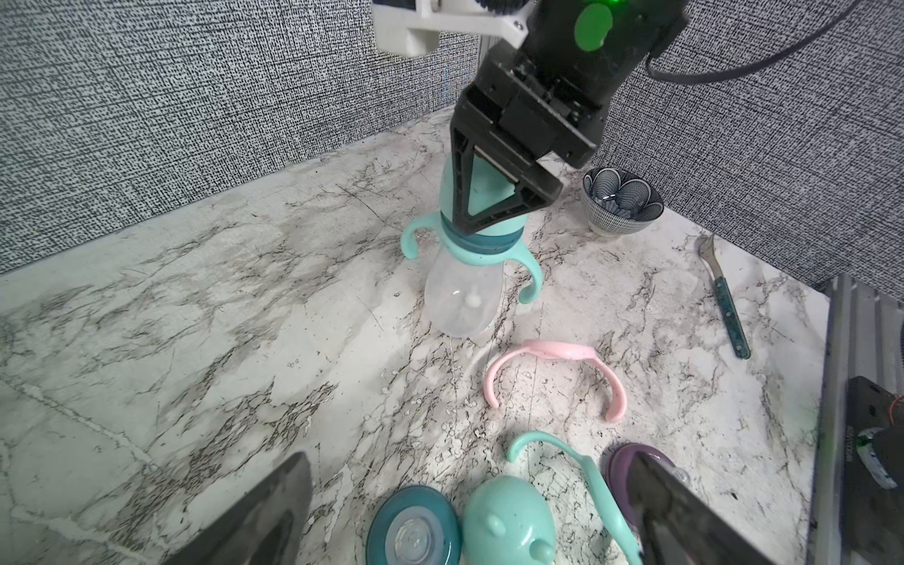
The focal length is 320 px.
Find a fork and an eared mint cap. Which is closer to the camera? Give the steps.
Fork: at (729, 303), depth: about 40.2 cm
Eared mint cap: at (509, 524), depth: about 20.1 cm
Depths: 20.1 < 40.2
Answer: eared mint cap
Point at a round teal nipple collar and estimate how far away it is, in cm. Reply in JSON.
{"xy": [413, 530], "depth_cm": 21.1}
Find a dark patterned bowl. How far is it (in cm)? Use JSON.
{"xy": [622, 200], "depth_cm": 47.4}
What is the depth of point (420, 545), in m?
0.207
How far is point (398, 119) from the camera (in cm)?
59.2
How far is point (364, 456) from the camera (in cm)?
25.5
